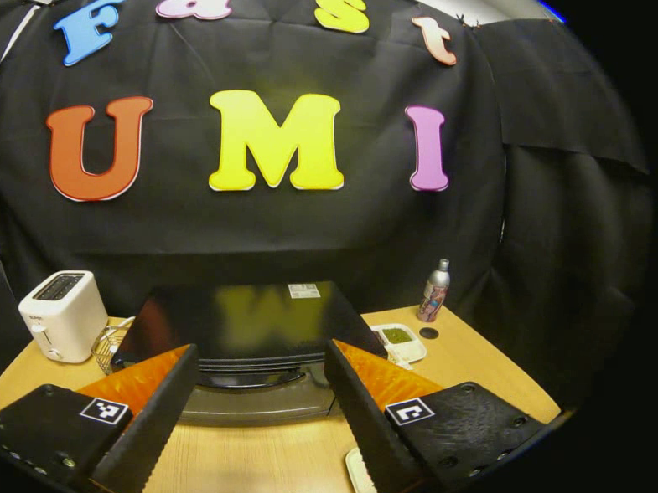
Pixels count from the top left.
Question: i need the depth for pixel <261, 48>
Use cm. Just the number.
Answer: 51.5

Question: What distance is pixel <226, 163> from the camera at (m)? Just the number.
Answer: 0.588

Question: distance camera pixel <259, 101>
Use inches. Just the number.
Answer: 22.4

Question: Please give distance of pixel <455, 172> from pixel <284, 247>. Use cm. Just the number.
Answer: 65.2

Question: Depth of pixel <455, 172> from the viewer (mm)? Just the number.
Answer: 832

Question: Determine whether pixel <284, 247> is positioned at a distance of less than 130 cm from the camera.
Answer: yes

